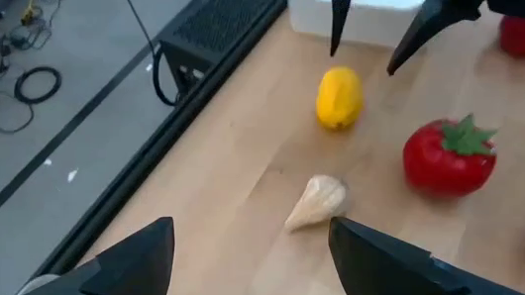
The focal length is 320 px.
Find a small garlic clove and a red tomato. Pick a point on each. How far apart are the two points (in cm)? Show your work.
Small garlic clove: pixel (318, 201), depth ~ 28.8 cm
Red tomato: pixel (448, 155), depth ~ 26.0 cm
Difference in the image plane ~ 10.6 cm
Depth difference = 28.8 - 26.0 = 2.8 cm
Straight-line distance = sqrt(difference in the image plane**2 + depth difference**2) = sqrt(10.6**2 + 2.8**2) = 11.0 cm
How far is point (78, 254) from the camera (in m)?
0.325
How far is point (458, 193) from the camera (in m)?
0.271
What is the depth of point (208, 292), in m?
0.293
